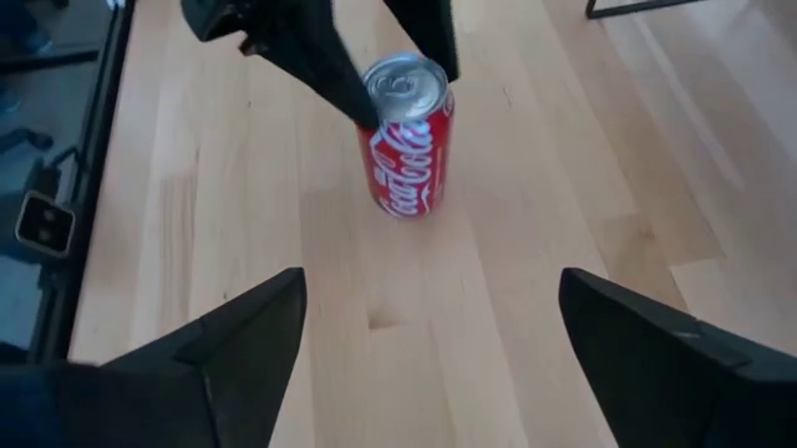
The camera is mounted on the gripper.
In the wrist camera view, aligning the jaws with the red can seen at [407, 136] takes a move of 0.01 m to the left and 0.02 m up.
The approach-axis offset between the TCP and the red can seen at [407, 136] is 0.15 m.
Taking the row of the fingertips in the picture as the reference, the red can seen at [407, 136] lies above it.
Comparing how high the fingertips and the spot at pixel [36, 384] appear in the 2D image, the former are higher.
